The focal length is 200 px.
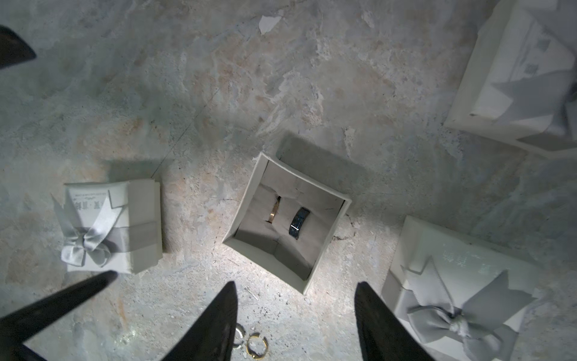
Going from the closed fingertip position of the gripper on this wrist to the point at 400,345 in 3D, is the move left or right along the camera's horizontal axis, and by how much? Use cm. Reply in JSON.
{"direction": "right", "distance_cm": 3.2}

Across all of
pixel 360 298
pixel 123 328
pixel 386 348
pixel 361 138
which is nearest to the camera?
pixel 386 348

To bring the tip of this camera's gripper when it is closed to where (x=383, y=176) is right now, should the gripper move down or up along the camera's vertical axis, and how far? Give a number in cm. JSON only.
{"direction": "up", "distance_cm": 5.2}

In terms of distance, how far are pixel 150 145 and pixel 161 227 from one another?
79 mm

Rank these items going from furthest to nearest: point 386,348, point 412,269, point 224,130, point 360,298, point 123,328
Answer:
point 123,328 > point 224,130 > point 412,269 > point 360,298 > point 386,348

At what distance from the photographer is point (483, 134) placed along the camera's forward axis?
146 millimetres

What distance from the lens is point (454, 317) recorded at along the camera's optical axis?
0.439 feet

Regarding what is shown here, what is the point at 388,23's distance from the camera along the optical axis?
0.534ft

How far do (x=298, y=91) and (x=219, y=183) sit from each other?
0.350 feet

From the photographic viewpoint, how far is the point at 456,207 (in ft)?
0.509

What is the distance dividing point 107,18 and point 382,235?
0.344m

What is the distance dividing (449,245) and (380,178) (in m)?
0.061

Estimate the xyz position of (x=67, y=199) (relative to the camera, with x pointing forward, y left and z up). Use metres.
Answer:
(0.179, 0.201, -0.018)

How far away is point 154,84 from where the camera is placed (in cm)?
20.5

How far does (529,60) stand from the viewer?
0.114m

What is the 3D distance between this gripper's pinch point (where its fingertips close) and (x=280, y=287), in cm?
9.6

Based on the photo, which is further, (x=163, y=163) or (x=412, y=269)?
(x=163, y=163)

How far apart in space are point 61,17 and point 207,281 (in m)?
0.322

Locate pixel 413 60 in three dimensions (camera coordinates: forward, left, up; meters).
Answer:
(0.159, -0.094, 0.086)

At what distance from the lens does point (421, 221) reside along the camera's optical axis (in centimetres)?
14.8

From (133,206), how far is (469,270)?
25.6 centimetres

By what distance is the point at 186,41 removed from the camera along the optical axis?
0.198 meters

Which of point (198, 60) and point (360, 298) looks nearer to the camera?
point (360, 298)

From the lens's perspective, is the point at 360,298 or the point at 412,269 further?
the point at 412,269

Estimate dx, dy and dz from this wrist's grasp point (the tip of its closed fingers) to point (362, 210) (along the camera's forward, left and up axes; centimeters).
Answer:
(7.2, -5.6, 2.6)

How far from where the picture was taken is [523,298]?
12.8 cm

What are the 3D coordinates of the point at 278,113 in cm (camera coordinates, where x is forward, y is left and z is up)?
(18.0, 1.3, 5.3)
